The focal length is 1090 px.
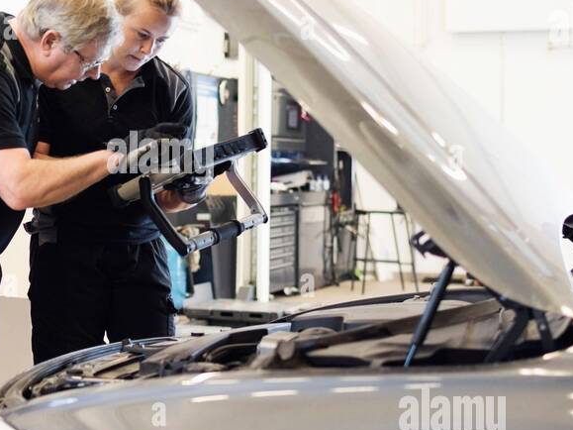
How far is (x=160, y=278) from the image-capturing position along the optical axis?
2.72m

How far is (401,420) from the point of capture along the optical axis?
142 cm

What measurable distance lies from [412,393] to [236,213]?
7163mm

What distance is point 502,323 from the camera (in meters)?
1.74

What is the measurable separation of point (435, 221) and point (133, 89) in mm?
1356

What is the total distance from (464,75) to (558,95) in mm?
983

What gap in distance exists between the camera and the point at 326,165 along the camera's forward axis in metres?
10.9

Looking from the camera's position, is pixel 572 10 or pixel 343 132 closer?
pixel 343 132

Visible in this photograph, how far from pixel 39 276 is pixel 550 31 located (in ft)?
31.8

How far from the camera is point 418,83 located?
1763mm

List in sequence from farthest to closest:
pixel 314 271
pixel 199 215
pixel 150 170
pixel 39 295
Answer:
1. pixel 314 271
2. pixel 199 215
3. pixel 39 295
4. pixel 150 170

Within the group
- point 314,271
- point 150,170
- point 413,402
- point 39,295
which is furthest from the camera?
point 314,271

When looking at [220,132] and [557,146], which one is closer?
[220,132]

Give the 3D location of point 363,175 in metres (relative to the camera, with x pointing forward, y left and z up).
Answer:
(12.12, -0.83, 0.43)

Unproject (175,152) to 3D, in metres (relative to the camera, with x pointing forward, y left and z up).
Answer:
(2.13, 0.22, 0.12)

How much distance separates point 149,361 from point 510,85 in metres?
10.4

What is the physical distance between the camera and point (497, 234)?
152cm

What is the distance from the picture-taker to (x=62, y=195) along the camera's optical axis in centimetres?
212

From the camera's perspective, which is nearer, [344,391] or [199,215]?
[344,391]

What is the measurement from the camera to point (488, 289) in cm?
159

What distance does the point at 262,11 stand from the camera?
159 centimetres

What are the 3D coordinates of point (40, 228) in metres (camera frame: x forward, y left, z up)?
(2.65, 0.61, -0.03)

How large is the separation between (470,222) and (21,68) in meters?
1.16
